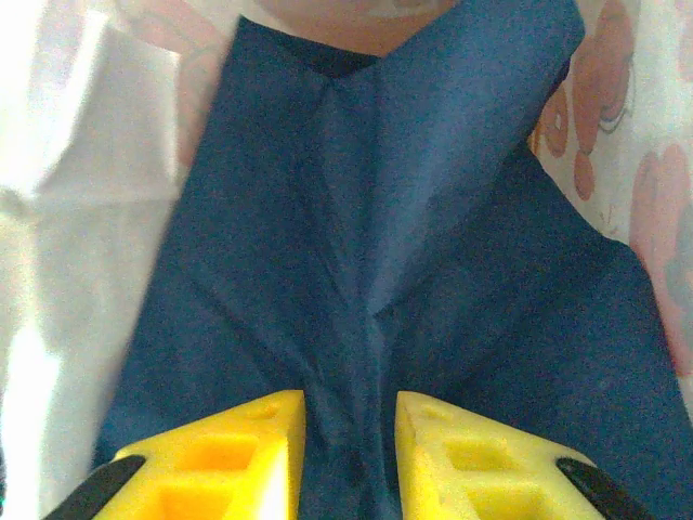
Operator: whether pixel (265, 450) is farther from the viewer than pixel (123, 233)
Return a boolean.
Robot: False
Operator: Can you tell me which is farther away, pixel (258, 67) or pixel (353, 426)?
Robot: That's pixel (258, 67).
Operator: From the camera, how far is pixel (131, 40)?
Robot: I'd estimate 88mm.
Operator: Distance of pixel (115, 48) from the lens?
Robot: Roughly 84mm.
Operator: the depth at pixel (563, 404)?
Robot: Approximately 91mm.
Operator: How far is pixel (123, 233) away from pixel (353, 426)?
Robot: ~68mm
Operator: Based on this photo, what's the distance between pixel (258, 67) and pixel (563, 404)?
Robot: Best guess: 122mm.
